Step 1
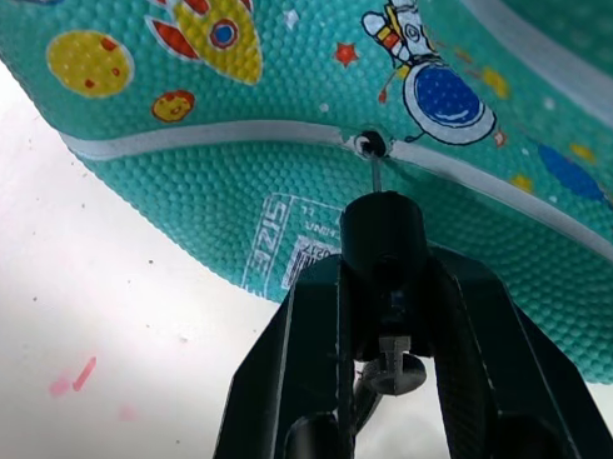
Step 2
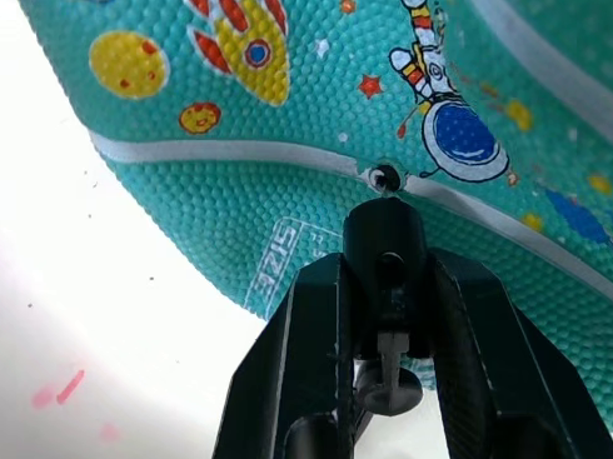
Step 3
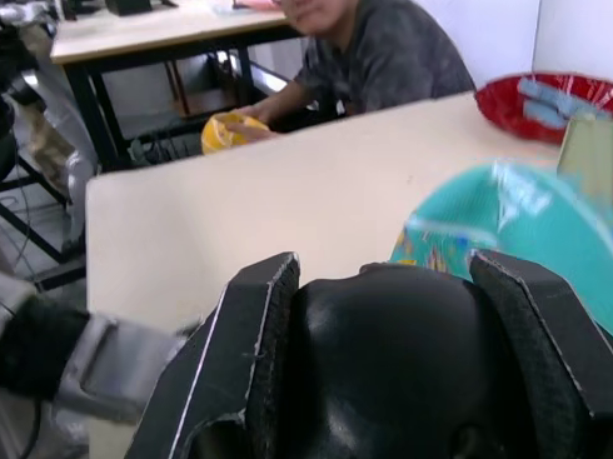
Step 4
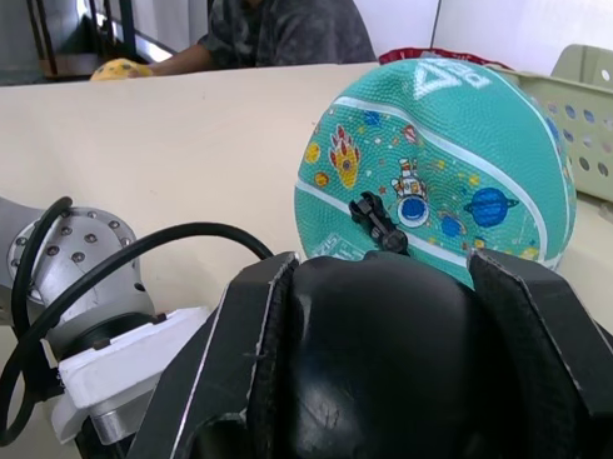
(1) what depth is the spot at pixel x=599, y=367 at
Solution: It's roughly 2.3 inches from the lens.
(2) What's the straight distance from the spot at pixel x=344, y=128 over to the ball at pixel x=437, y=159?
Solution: That's roughly 2.5 inches.
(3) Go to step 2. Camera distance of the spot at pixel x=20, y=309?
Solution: It's 7.7 inches away.
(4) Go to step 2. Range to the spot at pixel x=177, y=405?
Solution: About 6.9 inches from the camera.
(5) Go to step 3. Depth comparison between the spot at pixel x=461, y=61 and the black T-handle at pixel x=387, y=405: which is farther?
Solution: That would be the spot at pixel x=461, y=61.
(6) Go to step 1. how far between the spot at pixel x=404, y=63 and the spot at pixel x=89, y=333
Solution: approx 6.2 inches
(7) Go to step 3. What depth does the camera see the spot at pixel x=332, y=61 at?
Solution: Somewhere near 49.4 inches.
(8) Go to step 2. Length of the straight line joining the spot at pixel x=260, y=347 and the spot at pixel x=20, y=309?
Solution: About 6.4 inches.
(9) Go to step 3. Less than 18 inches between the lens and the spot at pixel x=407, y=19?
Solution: nope
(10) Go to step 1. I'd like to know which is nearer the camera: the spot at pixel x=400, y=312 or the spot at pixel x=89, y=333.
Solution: I'd say the spot at pixel x=400, y=312.
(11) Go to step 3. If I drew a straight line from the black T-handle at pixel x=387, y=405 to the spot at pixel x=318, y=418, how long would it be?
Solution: I get 0.4 inches.
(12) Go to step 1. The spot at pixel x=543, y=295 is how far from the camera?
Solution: Roughly 3.9 inches from the viewpoint.
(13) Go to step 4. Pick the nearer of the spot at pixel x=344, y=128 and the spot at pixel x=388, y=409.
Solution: The spot at pixel x=388, y=409, I think.
